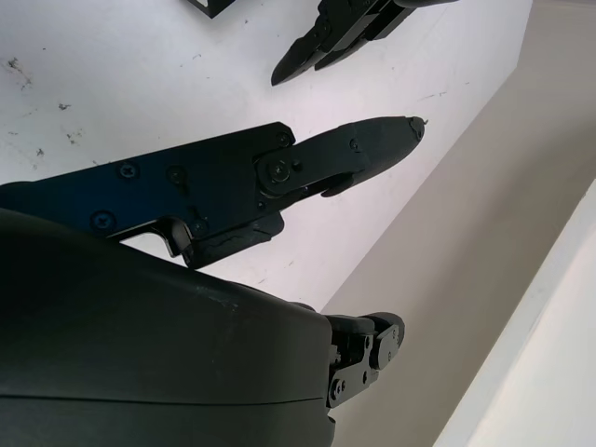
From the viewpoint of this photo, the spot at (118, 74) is 240 mm away.
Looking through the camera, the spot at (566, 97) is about 884 mm away.
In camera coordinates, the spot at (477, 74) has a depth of 728 mm.
